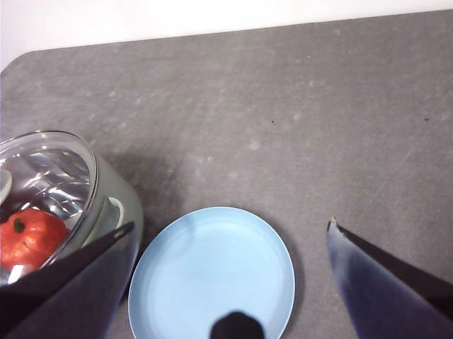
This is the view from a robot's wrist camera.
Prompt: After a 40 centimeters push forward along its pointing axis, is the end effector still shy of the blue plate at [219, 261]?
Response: no

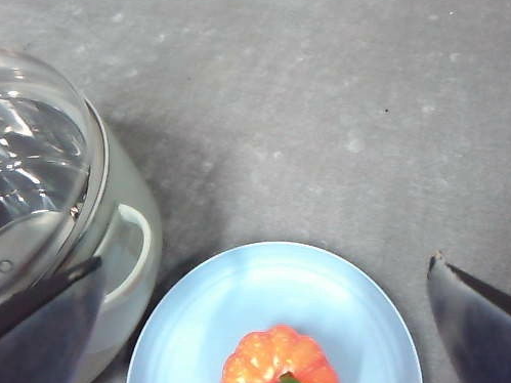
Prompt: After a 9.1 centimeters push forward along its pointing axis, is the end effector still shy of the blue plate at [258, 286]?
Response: yes

